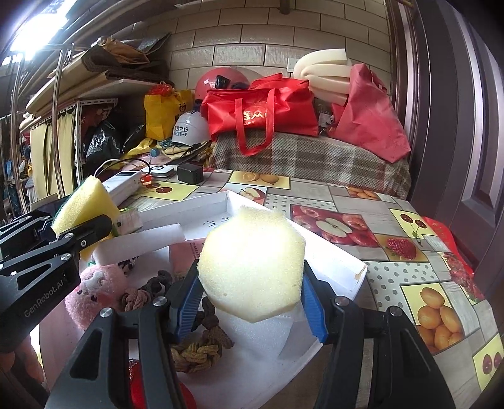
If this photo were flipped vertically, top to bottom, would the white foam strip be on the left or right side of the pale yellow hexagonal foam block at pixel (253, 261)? left
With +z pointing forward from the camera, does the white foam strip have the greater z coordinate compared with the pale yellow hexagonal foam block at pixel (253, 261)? yes
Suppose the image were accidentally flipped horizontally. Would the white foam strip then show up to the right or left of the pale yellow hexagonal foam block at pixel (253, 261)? right
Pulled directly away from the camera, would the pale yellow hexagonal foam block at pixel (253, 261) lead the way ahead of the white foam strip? no
